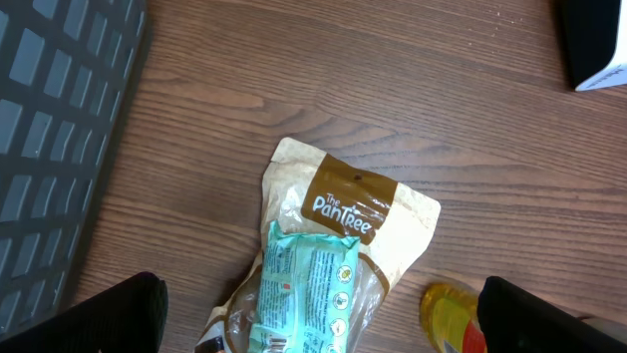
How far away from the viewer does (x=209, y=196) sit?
0.985ft

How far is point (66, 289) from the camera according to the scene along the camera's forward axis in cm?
25.7

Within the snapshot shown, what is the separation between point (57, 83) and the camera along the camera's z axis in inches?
7.23

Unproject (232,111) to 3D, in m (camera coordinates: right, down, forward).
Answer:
(-0.076, -0.062, 0.307)

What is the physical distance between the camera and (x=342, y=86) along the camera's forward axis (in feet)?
1.03

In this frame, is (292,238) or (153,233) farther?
(153,233)

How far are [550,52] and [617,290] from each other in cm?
24.7

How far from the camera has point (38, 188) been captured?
0.19 m

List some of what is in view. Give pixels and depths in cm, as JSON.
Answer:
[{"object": "brown PanTree pouch", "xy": [340, 196], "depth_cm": 26.9}, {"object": "teal packet", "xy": [308, 289], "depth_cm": 23.8}]

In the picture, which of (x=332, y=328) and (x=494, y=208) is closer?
(x=332, y=328)

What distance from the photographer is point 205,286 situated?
0.29 m

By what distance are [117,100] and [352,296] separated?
23.5 cm

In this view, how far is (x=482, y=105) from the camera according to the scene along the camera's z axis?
32.0 centimetres

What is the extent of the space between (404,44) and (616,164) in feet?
0.81

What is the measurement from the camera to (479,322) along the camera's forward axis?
0.313 ft

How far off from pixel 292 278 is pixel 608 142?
1.131 ft

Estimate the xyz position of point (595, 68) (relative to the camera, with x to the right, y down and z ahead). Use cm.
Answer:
(25.7, -9.9, 29.0)

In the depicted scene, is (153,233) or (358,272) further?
(153,233)
